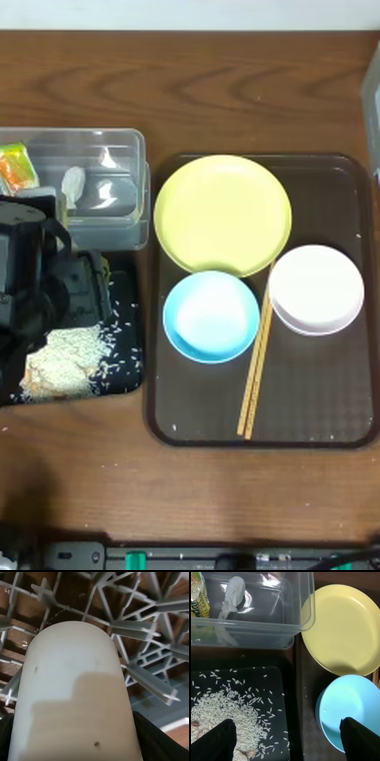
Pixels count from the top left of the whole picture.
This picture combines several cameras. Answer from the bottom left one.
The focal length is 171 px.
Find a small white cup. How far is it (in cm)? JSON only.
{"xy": [74, 693], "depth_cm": 7.4}
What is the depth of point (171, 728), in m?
0.165
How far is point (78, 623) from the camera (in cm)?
10.5
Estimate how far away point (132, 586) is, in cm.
17.5
